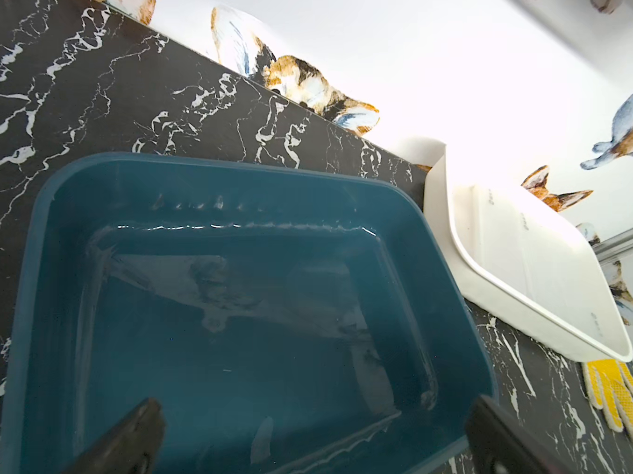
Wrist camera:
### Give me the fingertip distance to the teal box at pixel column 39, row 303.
17.2 centimetres

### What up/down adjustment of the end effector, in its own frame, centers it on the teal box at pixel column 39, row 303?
down: 2.0 centimetres

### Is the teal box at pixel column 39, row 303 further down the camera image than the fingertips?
no

